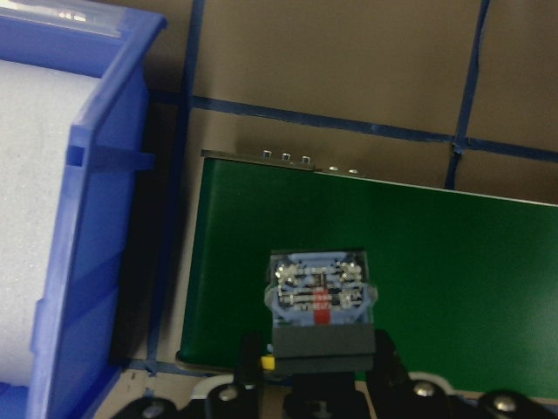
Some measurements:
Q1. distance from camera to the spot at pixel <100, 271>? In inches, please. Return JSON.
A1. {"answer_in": 11.5}

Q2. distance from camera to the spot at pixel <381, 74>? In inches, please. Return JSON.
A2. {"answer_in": 13.9}

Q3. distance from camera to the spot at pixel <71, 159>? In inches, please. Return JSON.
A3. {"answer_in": 8.4}

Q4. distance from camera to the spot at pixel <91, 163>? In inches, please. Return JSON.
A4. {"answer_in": 8.6}

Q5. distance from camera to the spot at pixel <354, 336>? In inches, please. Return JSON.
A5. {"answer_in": 5.0}

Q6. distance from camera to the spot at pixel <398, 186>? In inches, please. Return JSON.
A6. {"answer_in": 11.5}

